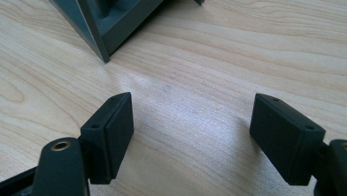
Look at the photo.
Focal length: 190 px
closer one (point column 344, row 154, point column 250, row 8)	point column 344, row 154
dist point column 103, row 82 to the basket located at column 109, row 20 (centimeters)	3.8
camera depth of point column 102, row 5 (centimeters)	11.7
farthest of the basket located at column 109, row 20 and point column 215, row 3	point column 215, row 3
